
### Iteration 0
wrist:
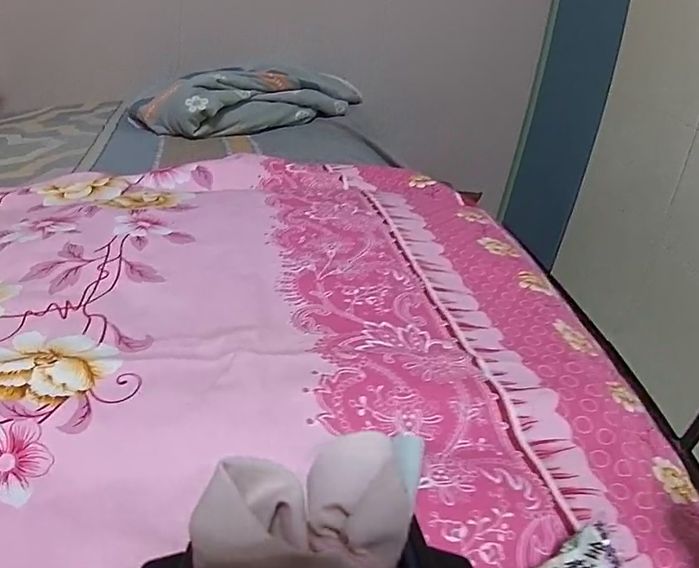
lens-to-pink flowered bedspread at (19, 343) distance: 31 cm
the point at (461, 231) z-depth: 60 cm
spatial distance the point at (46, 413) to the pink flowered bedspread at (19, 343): 8 cm

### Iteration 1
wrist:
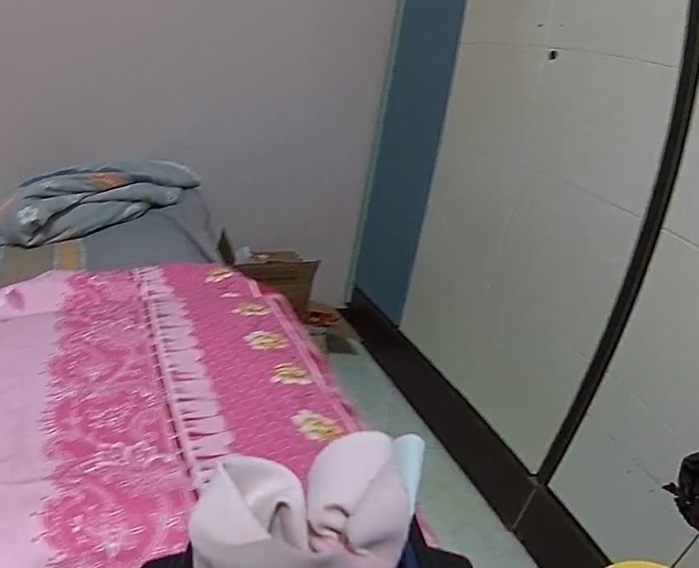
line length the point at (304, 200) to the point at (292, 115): 31 cm
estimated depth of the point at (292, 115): 165 cm
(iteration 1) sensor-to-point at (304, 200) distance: 179 cm
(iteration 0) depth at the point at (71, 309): 35 cm
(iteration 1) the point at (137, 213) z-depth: 120 cm
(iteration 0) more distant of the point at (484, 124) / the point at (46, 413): The point at (484, 124)
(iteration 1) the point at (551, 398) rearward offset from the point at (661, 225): 25 cm
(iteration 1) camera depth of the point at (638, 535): 78 cm
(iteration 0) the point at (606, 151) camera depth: 129 cm
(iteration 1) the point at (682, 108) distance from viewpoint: 75 cm
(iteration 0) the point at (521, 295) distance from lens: 49 cm
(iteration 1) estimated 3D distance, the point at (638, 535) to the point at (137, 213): 137 cm
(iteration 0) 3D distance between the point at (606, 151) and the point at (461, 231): 98 cm
